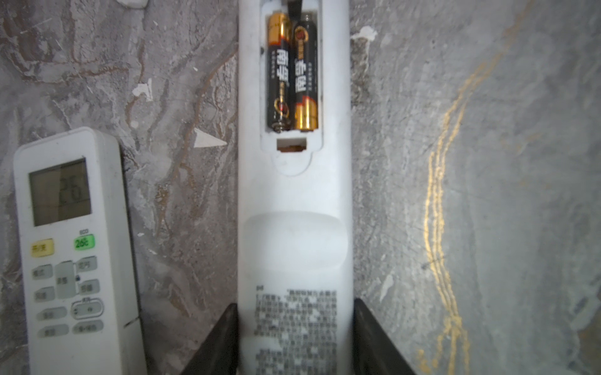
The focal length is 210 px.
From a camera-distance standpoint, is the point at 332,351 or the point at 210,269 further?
the point at 210,269

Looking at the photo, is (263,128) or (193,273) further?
(193,273)

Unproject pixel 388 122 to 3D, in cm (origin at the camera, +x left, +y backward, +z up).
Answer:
(-4.4, -9.8, 3.1)

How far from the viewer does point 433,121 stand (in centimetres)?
9.5

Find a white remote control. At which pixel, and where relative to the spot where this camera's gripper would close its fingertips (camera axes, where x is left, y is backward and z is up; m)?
(294, 227), offset (-0.001, 0.012, 0.039)

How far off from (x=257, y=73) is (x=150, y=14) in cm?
9.0

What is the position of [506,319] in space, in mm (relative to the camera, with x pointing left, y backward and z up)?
(-88, -87, -49)

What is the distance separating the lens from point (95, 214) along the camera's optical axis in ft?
0.339

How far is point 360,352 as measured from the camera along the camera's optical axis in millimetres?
80

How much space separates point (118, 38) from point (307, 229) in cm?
15.3

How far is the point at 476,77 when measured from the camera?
0.092 m

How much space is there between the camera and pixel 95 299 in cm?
10.1

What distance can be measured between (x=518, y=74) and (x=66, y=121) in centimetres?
23.8

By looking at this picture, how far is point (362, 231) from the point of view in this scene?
9.8 cm

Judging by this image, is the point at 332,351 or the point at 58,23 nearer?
the point at 332,351

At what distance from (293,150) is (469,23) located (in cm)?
9.6

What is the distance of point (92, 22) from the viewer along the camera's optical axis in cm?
12.8

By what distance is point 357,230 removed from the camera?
0.098 meters
